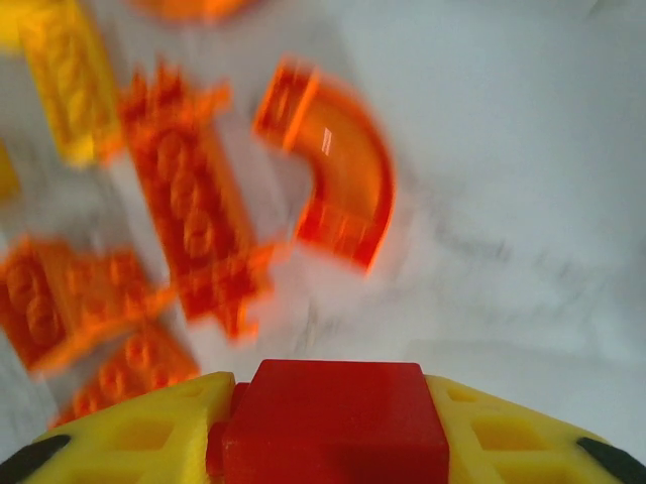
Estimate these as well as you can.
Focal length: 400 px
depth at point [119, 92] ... 6.9 in
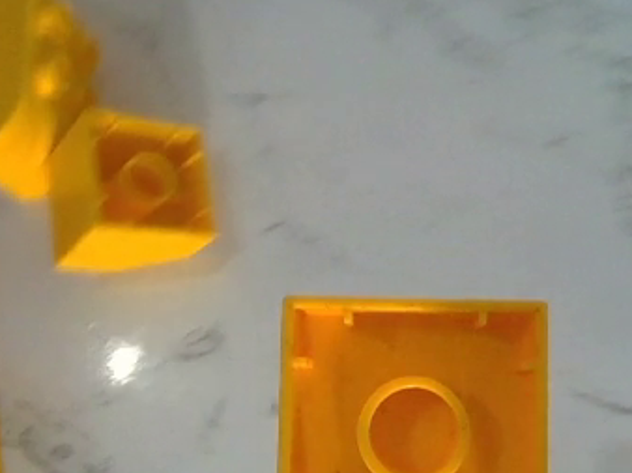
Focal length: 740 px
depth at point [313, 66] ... 8.4 in
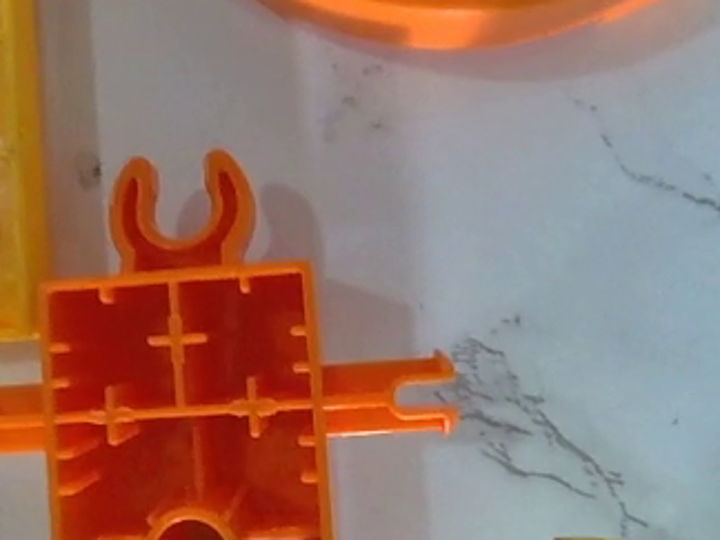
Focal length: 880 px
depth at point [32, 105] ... 4.4 in
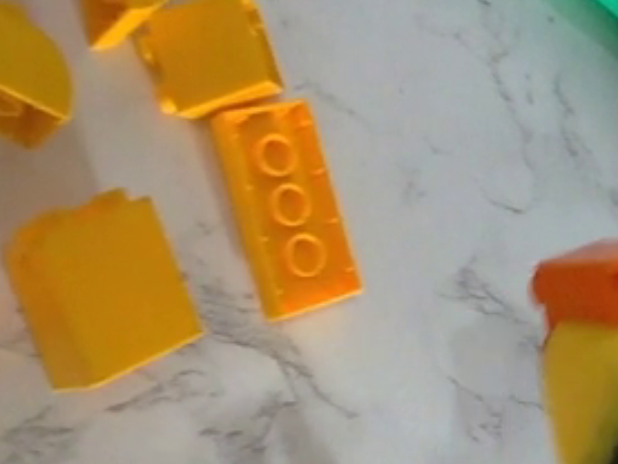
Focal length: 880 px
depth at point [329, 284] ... 10.8 in
